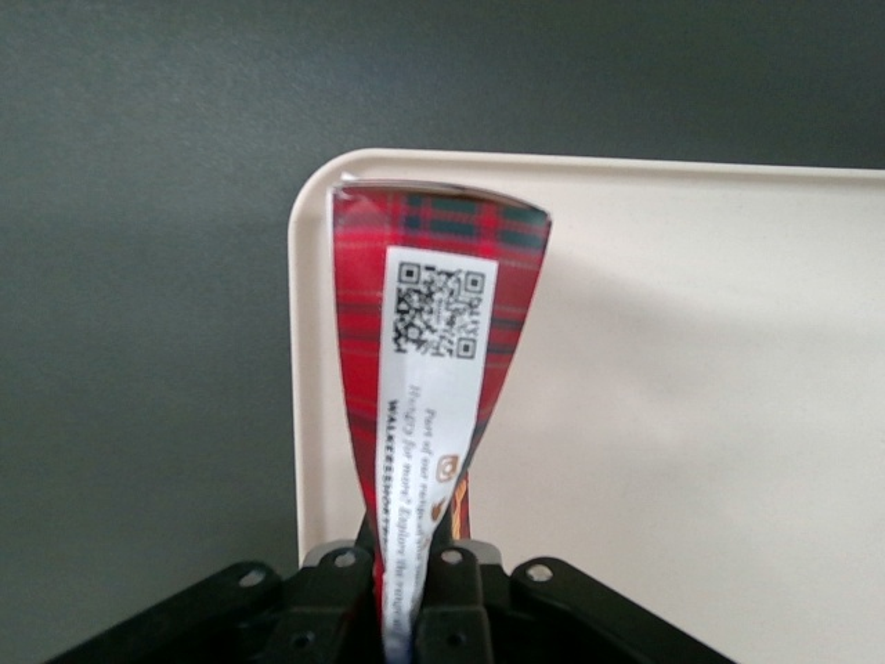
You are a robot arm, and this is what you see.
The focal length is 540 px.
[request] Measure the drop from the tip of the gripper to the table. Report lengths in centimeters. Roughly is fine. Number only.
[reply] 8
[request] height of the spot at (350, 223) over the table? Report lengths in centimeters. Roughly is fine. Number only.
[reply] 13
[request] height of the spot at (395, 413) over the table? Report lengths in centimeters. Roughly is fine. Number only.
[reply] 13
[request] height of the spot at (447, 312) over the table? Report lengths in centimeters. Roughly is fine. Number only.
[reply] 13
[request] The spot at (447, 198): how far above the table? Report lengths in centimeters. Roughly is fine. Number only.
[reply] 13
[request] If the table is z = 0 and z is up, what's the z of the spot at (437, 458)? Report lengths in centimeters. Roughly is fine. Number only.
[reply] 13
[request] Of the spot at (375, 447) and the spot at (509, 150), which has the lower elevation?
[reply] spot at (509, 150)
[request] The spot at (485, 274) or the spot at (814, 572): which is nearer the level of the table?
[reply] spot at (814, 572)
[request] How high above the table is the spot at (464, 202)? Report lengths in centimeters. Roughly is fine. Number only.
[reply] 13
